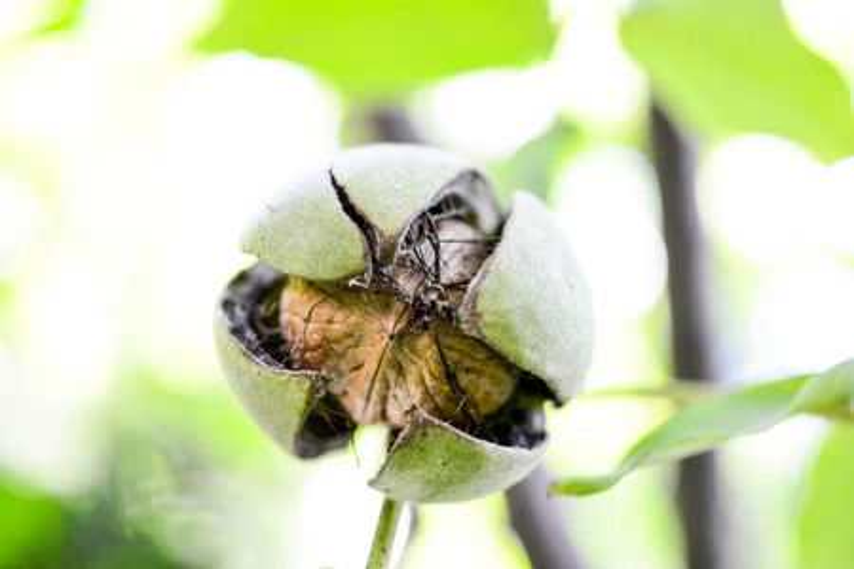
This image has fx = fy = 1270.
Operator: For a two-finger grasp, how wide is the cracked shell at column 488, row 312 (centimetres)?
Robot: About 5.0 centimetres
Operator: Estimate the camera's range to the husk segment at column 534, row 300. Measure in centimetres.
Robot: About 17.0 centimetres
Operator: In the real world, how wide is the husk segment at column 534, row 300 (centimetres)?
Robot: About 1.8 centimetres
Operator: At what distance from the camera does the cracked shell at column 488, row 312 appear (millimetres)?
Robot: About 167 millimetres
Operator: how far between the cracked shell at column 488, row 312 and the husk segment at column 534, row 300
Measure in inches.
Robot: About 0.3 inches
